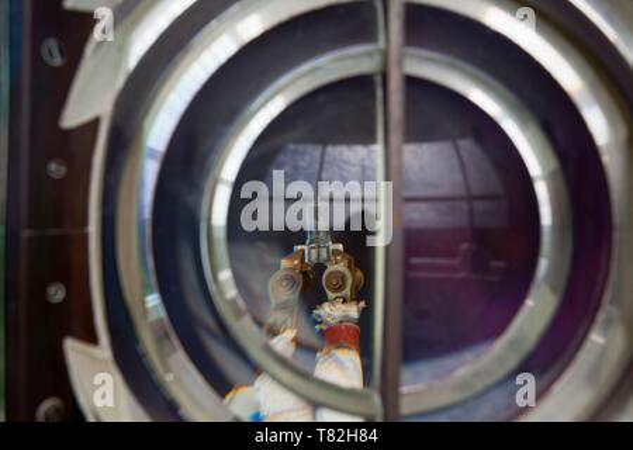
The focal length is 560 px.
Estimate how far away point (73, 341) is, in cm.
36.1
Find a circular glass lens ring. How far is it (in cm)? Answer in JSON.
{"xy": [543, 193], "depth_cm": 41.7}
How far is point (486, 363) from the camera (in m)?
0.42
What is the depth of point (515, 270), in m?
0.42
